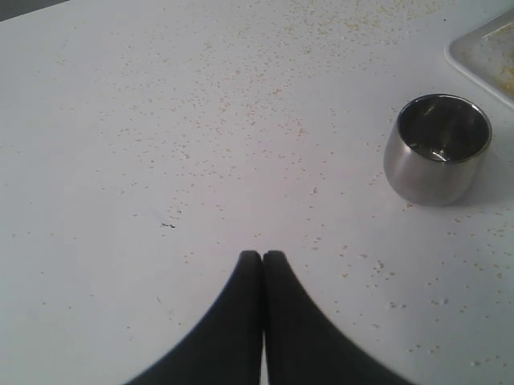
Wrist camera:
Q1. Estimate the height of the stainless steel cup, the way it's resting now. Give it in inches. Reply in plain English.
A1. I'd say 2.9in.

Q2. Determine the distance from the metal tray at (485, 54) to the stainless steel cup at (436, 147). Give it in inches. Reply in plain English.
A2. Approximately 6.2in.

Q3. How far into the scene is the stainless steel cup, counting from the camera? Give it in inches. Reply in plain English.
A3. The camera is 13.7in from the stainless steel cup.

